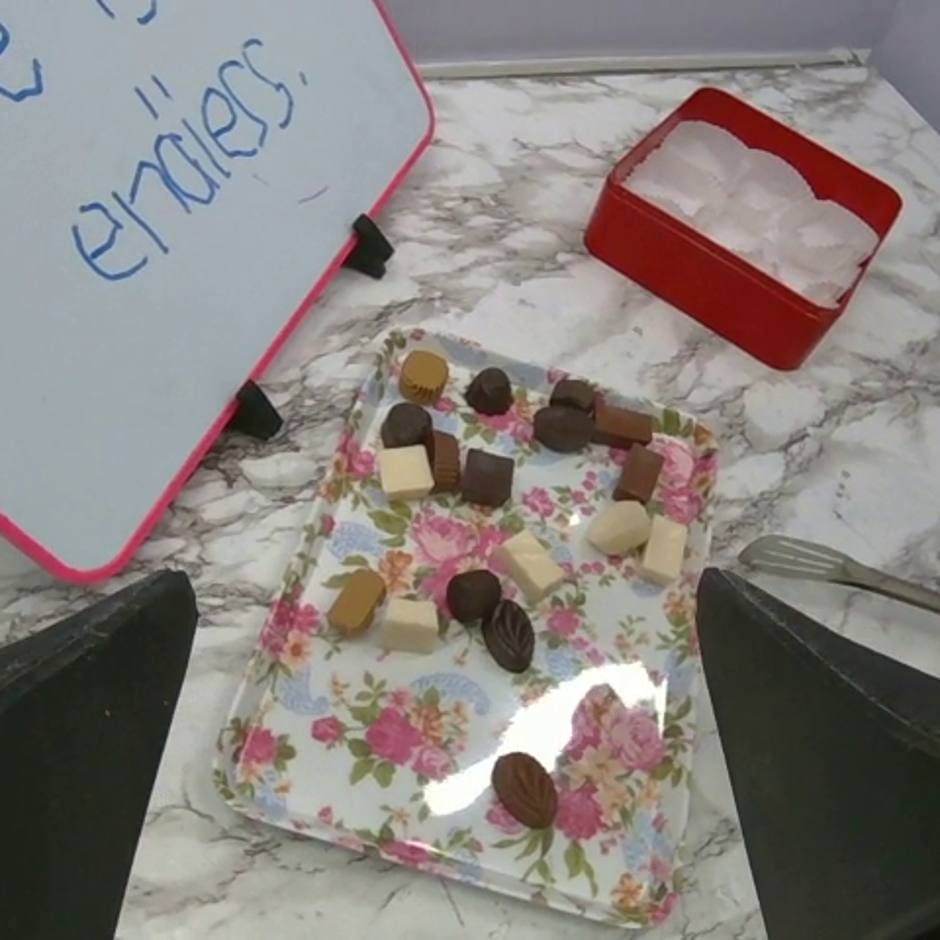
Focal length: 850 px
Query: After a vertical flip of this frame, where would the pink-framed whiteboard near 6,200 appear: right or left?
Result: Left.
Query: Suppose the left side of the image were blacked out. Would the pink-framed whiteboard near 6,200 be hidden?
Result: Yes.
